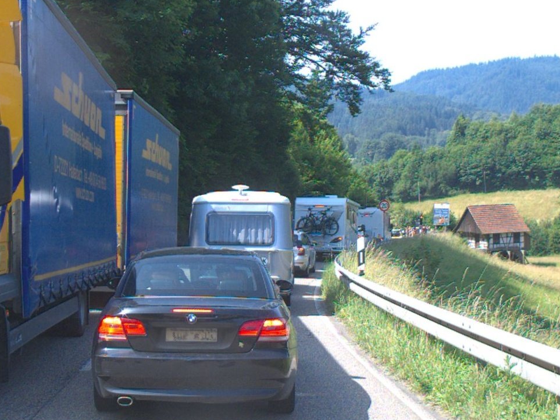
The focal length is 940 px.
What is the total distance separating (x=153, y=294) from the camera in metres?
7.61

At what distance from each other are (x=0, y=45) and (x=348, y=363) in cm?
513

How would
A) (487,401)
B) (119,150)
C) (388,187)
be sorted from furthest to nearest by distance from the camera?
1. (388,187)
2. (119,150)
3. (487,401)

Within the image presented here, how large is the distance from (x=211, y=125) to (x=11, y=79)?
123 feet

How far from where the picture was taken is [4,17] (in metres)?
9.27

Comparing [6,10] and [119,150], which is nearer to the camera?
[6,10]

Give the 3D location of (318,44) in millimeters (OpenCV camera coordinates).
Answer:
(2867, -11814, 71264)

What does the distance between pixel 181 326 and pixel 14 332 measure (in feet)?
8.55

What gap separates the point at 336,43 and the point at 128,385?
62.0 meters

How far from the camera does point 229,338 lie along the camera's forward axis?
7.26 meters

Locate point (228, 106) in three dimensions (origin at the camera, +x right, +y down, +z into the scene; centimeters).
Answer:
(-245, -471, 4498)

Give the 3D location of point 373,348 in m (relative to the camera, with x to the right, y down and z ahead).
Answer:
(1.19, 1.68, 12.07)

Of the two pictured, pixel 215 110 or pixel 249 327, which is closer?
pixel 249 327

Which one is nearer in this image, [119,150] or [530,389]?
[530,389]

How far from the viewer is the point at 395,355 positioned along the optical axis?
10.9m

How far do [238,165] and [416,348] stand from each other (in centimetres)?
4967

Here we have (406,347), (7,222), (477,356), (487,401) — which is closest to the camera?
(487,401)

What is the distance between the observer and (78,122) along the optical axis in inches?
485

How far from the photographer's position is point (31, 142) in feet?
31.4

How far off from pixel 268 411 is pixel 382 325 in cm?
535

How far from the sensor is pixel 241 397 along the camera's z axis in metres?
7.18

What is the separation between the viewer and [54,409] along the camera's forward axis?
26.3ft

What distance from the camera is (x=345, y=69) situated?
70.9m
